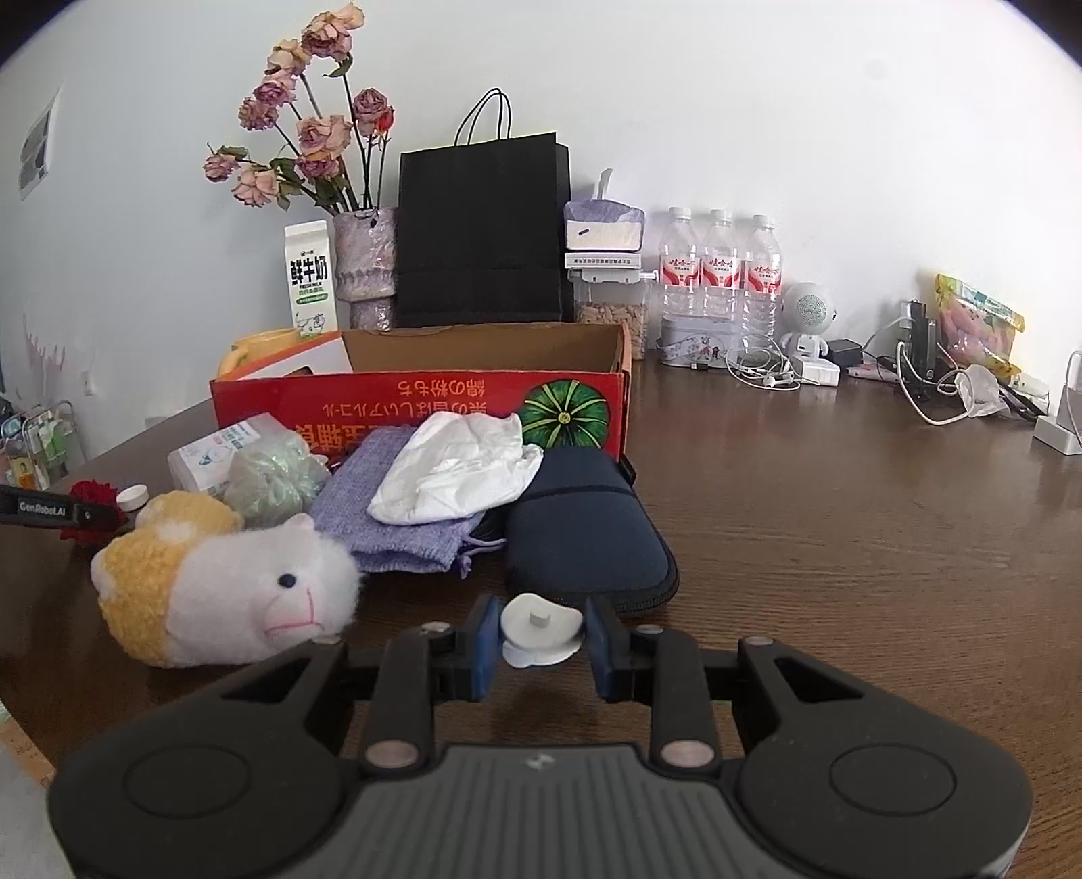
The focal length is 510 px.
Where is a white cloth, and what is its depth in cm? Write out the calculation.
Position in the image: (464, 465)
Endpoints: (386, 474), (542, 452)
Size in the image = √((542 - 386)² + (474 - 452)²) = 158 px
Real size ≈ 8.2 cm
Distance = focal length · real size / size in the image = 510 · 8.2 / 158 = 26.5 cm
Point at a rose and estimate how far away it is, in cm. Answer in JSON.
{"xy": [257, 184], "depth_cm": 55.3}
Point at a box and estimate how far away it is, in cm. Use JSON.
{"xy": [339, 386], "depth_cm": 31.8}
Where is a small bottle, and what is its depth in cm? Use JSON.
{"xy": [761, 310], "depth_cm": 65.6}
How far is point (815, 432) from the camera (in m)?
0.41
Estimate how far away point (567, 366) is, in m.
0.52
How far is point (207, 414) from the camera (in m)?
0.52
